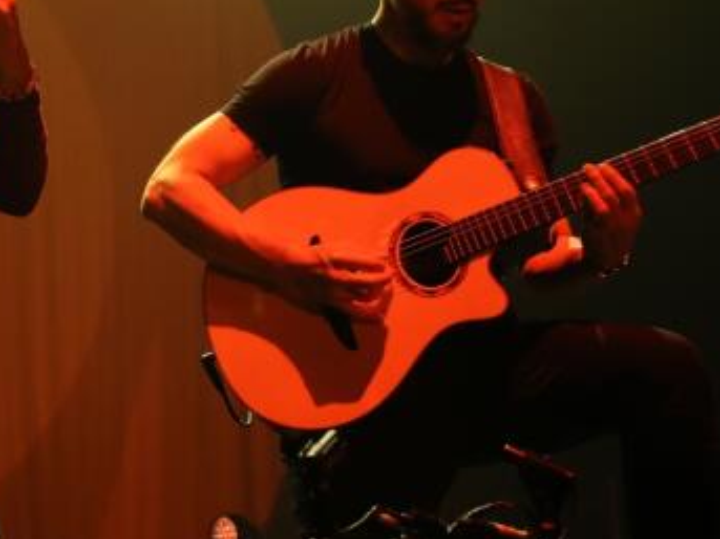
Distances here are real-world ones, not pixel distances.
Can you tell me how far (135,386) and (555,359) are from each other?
14.9 feet

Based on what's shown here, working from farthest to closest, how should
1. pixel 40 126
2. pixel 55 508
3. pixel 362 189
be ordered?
1. pixel 55 508
2. pixel 362 189
3. pixel 40 126

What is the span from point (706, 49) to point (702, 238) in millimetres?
878

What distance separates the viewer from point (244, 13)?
7.58 meters

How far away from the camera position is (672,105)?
24.7 feet

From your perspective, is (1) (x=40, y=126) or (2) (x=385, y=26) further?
(2) (x=385, y=26)

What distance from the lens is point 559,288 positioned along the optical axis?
10.3 ft

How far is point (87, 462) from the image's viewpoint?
6.90m

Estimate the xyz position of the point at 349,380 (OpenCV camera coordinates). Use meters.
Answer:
(-0.02, 0.20, 2.85)

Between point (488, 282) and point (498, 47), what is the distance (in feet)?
16.2

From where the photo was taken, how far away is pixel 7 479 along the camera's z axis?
22.0 ft

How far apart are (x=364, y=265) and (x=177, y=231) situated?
0.37 metres

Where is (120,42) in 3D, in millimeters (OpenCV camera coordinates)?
(-1142, -1088, 7260)

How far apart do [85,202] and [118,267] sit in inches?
13.5

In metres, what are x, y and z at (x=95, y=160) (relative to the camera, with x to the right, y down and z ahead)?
(-1.24, -0.51, 7.13)

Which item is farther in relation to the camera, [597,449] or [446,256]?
[597,449]

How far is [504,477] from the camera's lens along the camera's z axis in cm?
784

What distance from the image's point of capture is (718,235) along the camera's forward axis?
7.40 m

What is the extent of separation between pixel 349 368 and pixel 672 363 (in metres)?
0.57

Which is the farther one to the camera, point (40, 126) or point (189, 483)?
point (189, 483)

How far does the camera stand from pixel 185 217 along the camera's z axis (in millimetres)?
2927

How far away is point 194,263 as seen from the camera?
733cm

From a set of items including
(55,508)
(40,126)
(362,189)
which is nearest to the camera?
(40,126)
